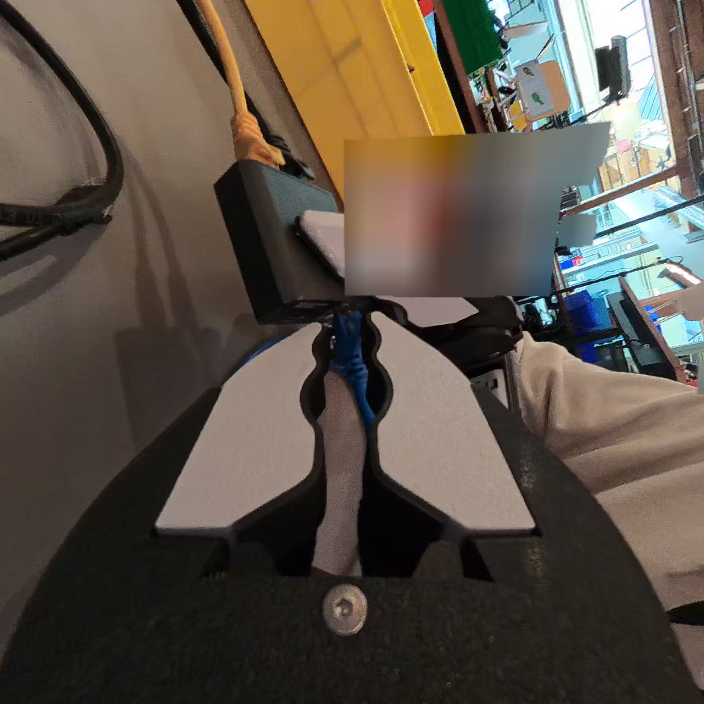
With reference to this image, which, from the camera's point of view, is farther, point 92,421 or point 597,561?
point 92,421

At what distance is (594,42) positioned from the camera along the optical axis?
191.97 inches

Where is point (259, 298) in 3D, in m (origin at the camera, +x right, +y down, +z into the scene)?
(-0.030, -0.017, 0.117)

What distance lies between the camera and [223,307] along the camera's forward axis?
0.689 ft

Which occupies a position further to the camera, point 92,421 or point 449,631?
point 92,421

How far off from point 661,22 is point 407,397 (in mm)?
7105

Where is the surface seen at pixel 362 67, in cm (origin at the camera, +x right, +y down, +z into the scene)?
(0.7, -22.5, 29.3)

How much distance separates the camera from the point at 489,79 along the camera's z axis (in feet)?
7.492

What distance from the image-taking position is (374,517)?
3.06 inches

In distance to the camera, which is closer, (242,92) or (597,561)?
(597,561)

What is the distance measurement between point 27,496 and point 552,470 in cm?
15.7

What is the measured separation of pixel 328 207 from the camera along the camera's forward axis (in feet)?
0.472

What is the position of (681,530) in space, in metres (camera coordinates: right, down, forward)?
(0.292, 0.159, 0.330)

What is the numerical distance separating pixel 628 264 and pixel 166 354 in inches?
244.18

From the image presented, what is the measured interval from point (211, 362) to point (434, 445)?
0.489 feet

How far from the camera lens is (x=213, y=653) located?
0.147 feet

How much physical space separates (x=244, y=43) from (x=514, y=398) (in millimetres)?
337

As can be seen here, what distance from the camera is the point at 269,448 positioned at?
77mm

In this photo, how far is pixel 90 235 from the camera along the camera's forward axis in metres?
0.160

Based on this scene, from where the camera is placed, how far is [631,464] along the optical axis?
14.92 inches
